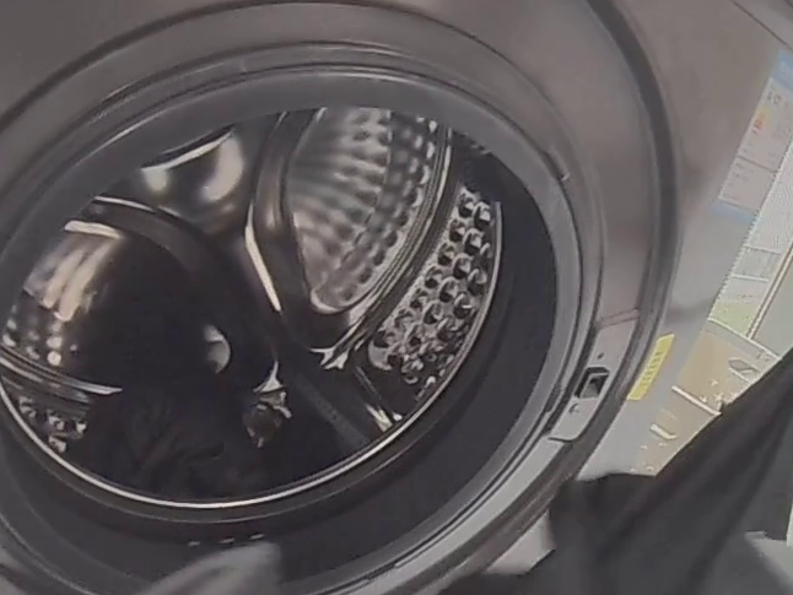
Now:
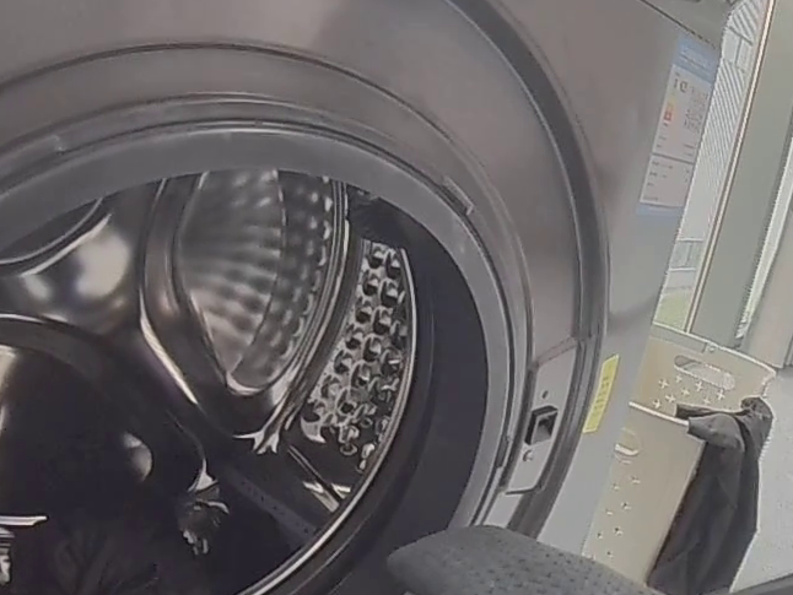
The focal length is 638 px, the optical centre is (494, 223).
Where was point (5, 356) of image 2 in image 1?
[113, 239]
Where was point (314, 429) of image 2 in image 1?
[381, 356]
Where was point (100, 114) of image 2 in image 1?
[277, 49]
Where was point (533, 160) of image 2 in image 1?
[628, 143]
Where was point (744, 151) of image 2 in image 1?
out of view
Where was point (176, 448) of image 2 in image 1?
[252, 348]
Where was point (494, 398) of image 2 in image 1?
[555, 347]
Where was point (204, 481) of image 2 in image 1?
[272, 383]
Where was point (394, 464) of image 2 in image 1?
[452, 395]
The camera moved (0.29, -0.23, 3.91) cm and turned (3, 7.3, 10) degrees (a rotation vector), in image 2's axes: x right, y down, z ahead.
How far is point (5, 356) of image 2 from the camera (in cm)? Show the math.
Match in image 1: (113, 239)
Lens distortion: too large to triangulate
Depth by eye ≈ 39.7 cm
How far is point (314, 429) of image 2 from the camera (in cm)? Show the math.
Match in image 1: (381, 356)
Lens distortion: too large to triangulate
Depth by eye ≈ 57.7 cm
